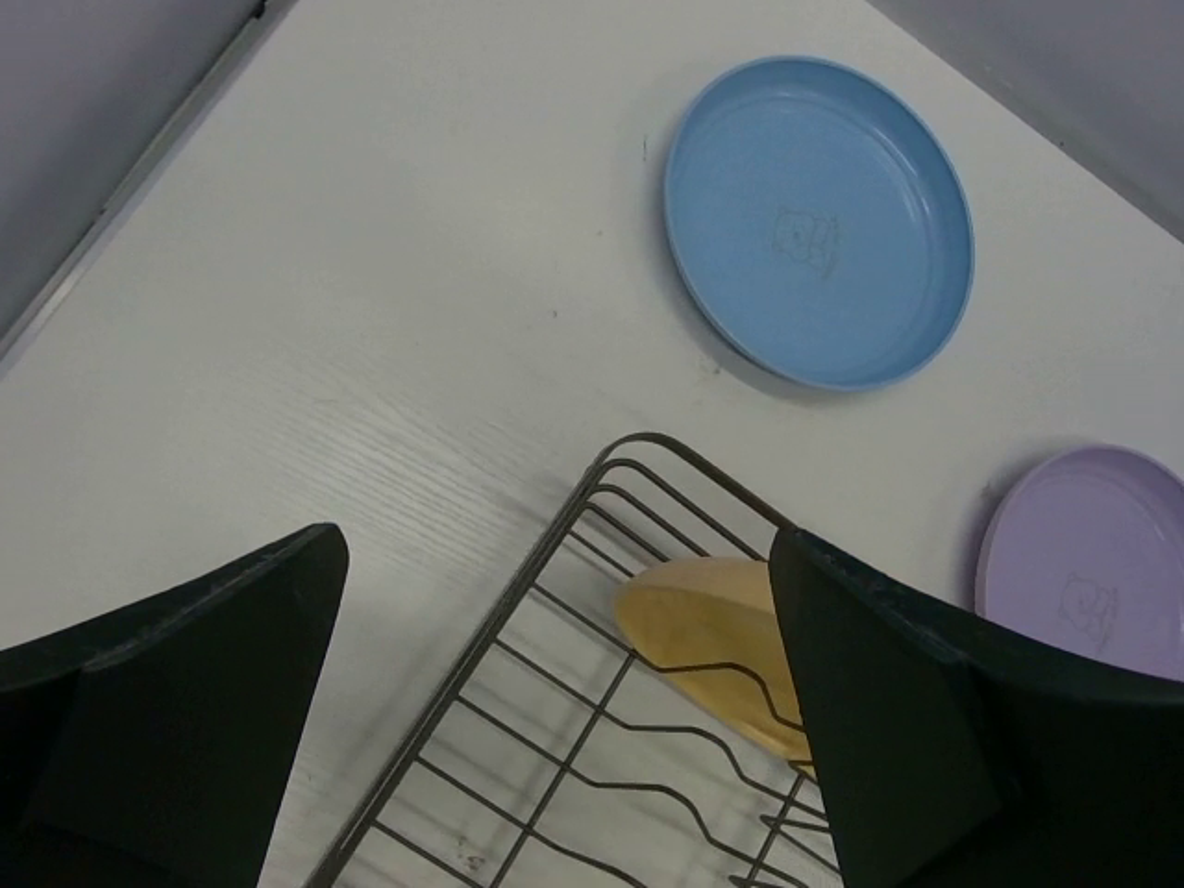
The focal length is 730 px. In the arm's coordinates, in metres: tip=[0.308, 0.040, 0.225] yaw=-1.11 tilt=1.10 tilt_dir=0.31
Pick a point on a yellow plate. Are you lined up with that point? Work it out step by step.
Yellow plate: pixel (696, 592)
Where the gripper would land if lowered straight down: (447, 571)
Error right in the image ~ 0.067 m
Error up in the image ~ -0.011 m
Image right, in the arm's axes = (cos(yaw), sin(yaw)) = (cos(-1.11), sin(-1.11)) = (0.445, -0.896)
Image up, in the arm's axes = (-sin(yaw), cos(yaw)) = (0.896, 0.445)
Move = error right * image right + error up * image up = 0.067 * (0.445, -0.896) + (-0.011) * (0.896, 0.445) = (0.020, -0.065) m
Target = tip + move = (0.308, 0.040) + (0.020, -0.065) = (0.328, -0.025) m
Length of the move = sqrt(0.020**2 + (-0.065)**2) = 0.068 m
Lined up (within 0.02 m)? 0.068 >= 0.02, so no
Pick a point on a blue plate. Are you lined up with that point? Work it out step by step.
Blue plate: pixel (820, 217)
Where the gripper would land if lowered straight down: (447, 571)
Error right in the image ~ 0.209 m
Error up in the image ~ 0.211 m
Image right, in the arm's axes = (cos(yaw), sin(yaw)) = (cos(-1.11), sin(-1.11)) = (0.445, -0.896)
Image up, in the arm's axes = (-sin(yaw), cos(yaw)) = (0.896, 0.445)
Move = error right * image right + error up * image up = 0.209 * (0.445, -0.896) + 0.211 * (0.896, 0.445) = (0.282, -0.093) m
Target = tip + move = (0.308, 0.040) + (0.282, -0.093) = (0.590, -0.053) m
Length of the move = sqrt(0.282**2 + (-0.093)**2) = 0.297 m
Lined up (within 0.02 m)? 0.297 >= 0.02, so no
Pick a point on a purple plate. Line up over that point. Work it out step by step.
Purple plate: pixel (1083, 546)
Where the gripper would land if lowered straight down: (447, 571)
Error right in the image ~ 0.391 m
Error up in the image ~ 0.020 m
Image right, in the arm's axes = (cos(yaw), sin(yaw)) = (cos(-1.11), sin(-1.11)) = (0.445, -0.896)
Image up, in the arm's axes = (-sin(yaw), cos(yaw)) = (0.896, 0.445)
Move = error right * image right + error up * image up = 0.391 * (0.445, -0.896) + 0.020 * (0.896, 0.445) = (0.192, -0.341) m
Target = tip + move = (0.308, 0.040) + (0.192, -0.341) = (0.500, -0.301) m
Length of the move = sqrt(0.192**2 + (-0.341)**2) = 0.391 m
Lined up already (within 0.02 m)? 0.391 >= 0.02, so no
